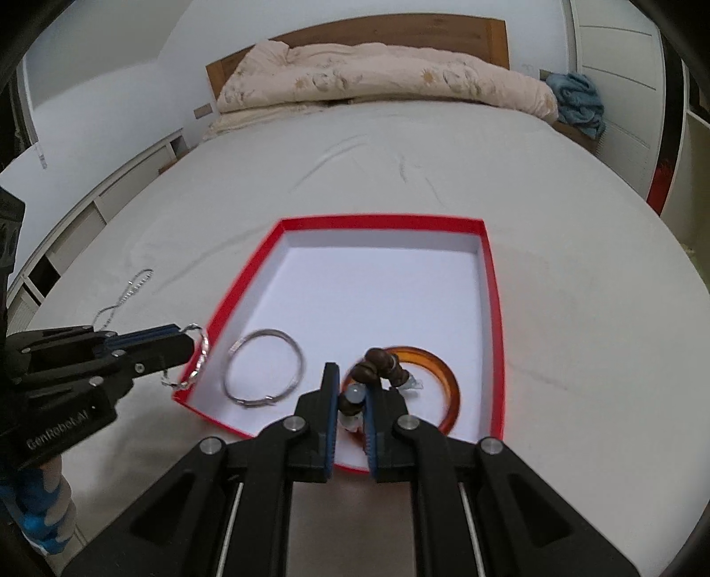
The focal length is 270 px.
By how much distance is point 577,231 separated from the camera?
0.252 meters

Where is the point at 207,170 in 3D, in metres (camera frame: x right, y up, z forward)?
(-0.431, 0.384, 0.666)

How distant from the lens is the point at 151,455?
0.509 ft

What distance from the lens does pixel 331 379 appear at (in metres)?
0.105

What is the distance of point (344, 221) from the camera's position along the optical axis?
0.845 feet

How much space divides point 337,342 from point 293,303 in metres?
0.061

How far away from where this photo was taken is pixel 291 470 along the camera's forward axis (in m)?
0.065

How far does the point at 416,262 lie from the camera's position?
0.244 m

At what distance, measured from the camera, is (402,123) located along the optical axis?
648 mm

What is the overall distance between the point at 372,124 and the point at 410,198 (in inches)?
19.56

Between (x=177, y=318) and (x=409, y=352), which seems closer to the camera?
(x=409, y=352)

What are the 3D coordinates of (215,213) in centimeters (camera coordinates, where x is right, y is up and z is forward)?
(-23.9, 15.1, 42.0)

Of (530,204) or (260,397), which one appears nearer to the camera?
(260,397)

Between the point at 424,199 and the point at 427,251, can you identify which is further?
the point at 424,199

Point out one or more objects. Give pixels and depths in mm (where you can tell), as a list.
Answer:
- folded quilt (377, 76): 849 mm
- plain silver bangle (264, 369)
- brown beaded bracelet (382, 362)
- amber bangle (444, 373)

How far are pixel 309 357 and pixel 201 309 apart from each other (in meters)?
0.146

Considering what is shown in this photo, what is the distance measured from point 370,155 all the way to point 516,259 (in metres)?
0.363

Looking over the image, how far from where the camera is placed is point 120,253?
43.2 cm
